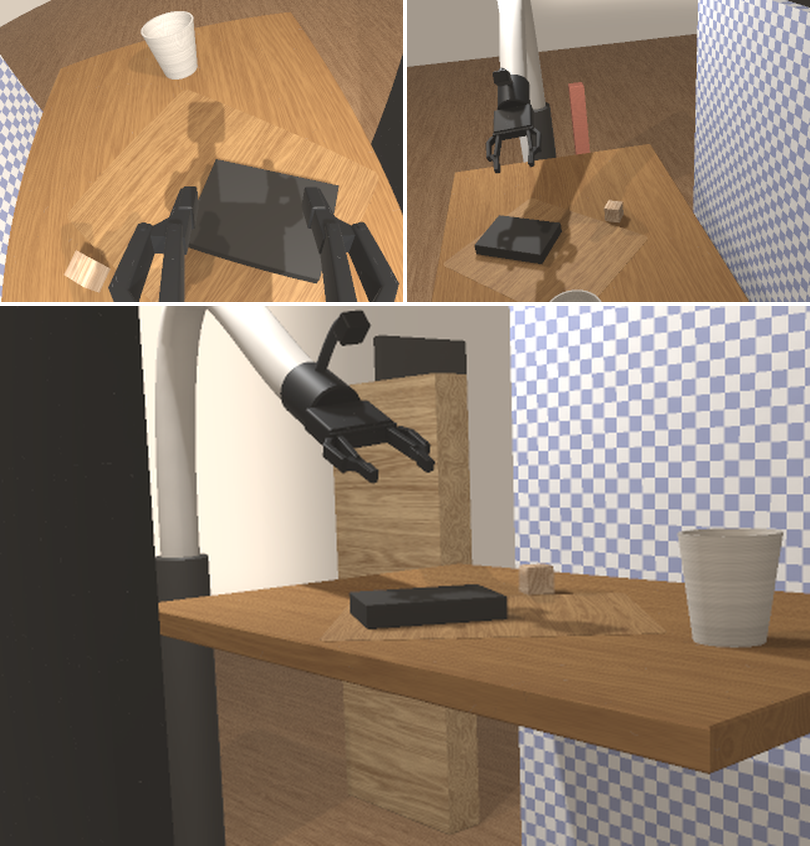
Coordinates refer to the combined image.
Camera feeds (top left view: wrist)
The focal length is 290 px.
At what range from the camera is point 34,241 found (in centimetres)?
35.2

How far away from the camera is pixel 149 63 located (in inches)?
20.93

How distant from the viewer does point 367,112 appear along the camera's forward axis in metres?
1.34

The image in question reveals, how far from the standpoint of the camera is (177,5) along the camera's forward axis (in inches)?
98.69

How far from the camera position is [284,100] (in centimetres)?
40.3

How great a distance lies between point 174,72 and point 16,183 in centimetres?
44.3

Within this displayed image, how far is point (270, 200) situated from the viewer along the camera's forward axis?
0.29 metres

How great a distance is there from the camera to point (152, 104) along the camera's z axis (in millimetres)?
456

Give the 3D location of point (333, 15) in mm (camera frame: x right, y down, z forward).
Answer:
(1019, -1085, 1953)

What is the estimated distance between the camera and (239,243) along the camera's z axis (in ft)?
0.89

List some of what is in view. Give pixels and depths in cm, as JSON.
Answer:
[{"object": "cup", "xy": [174, 46], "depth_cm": 41.8}, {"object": "box", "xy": [259, 220], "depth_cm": 28.1}, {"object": "cube", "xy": [87, 271], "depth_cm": 27.8}]

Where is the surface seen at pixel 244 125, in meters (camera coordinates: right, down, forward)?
(0.058, -0.036, 0.390)
